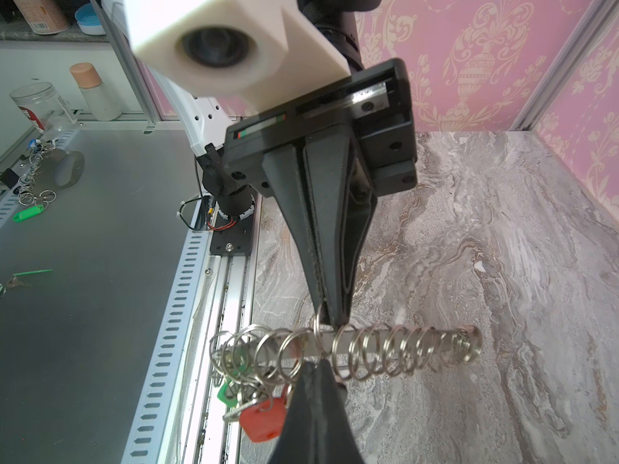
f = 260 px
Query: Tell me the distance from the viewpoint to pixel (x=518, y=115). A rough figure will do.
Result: Its depth is about 72cm.
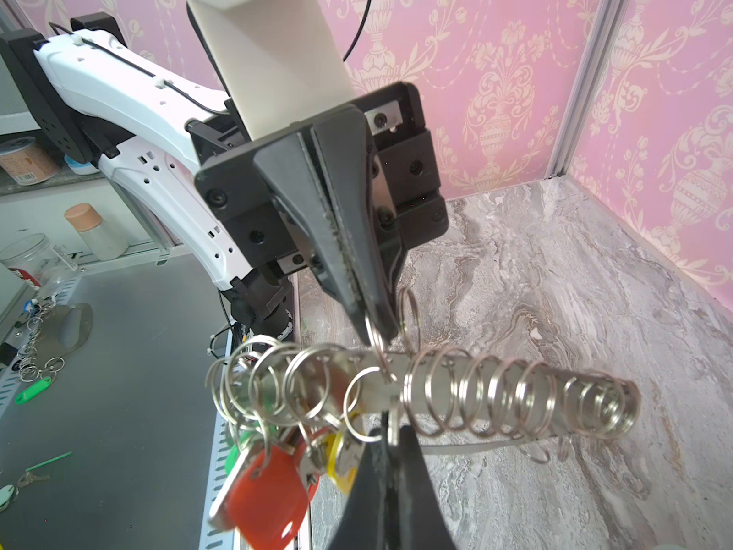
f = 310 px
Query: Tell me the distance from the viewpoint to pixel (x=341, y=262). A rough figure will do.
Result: Its depth is about 9cm.
